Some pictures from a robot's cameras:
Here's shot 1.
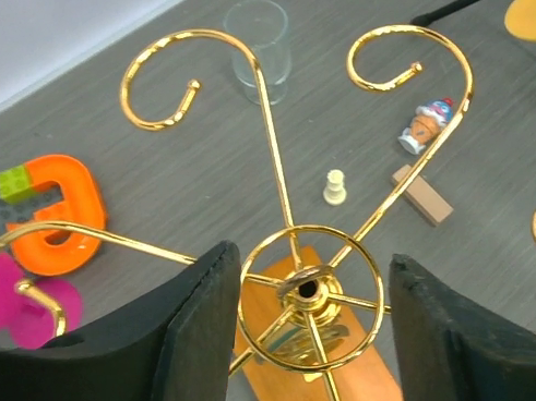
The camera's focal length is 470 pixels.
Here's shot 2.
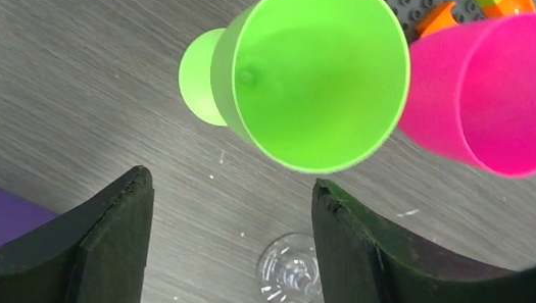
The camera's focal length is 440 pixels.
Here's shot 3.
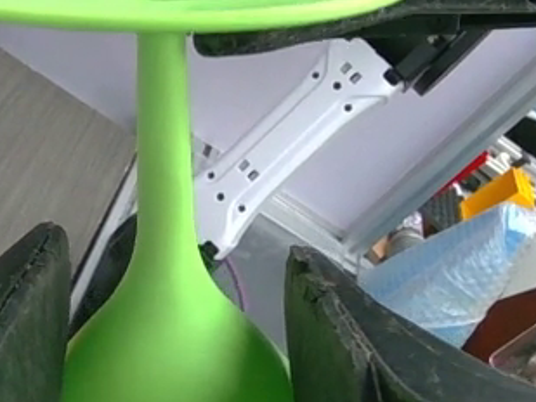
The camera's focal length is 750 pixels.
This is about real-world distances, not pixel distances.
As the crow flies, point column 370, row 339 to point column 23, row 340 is 2 inches.
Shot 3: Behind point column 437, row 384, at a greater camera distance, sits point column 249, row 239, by 31 inches.
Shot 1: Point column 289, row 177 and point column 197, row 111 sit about 6 inches from each other.
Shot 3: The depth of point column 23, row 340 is 4 inches.
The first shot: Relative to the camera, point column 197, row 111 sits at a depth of 24 inches.
